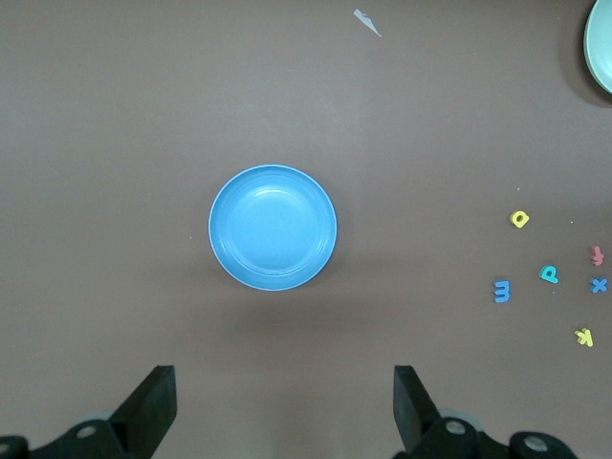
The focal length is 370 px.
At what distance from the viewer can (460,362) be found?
0.646 metres

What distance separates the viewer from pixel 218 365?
0.630m

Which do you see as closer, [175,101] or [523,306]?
[175,101]

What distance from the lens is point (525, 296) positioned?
0.633m

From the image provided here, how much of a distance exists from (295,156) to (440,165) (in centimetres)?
23.2

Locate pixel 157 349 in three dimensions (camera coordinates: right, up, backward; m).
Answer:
(-0.256, -0.195, -0.622)

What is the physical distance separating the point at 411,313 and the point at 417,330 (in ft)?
0.109

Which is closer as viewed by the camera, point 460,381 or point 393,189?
point 393,189

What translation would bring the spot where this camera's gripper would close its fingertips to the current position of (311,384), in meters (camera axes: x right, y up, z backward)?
(0.014, -0.200, -0.477)

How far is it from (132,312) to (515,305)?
650mm

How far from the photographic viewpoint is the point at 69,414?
63.3cm

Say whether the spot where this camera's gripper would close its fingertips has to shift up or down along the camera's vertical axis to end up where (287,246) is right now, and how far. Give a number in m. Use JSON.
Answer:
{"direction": "up", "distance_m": 0.042}

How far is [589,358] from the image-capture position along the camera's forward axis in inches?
25.79

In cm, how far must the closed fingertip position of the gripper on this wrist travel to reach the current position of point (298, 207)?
43.6

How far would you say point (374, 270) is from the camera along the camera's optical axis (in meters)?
0.615

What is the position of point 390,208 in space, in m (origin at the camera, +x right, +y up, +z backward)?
(0.132, 0.040, -0.601)

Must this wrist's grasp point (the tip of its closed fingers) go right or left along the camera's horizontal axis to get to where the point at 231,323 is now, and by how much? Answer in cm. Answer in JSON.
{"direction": "left", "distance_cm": 11.9}

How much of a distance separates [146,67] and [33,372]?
1.760ft

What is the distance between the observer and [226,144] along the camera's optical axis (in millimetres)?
576

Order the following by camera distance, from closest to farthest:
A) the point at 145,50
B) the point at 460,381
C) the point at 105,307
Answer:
the point at 145,50, the point at 105,307, the point at 460,381

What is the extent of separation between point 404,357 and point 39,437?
64.7 centimetres

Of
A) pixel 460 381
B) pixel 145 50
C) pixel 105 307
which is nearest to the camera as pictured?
pixel 145 50

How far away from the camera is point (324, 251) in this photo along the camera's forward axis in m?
0.587

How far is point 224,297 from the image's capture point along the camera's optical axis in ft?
2.010

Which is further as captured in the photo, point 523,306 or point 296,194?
point 523,306

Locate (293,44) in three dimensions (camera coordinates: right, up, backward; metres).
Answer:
(-0.024, 0.287, -0.558)

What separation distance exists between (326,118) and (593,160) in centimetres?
44.4
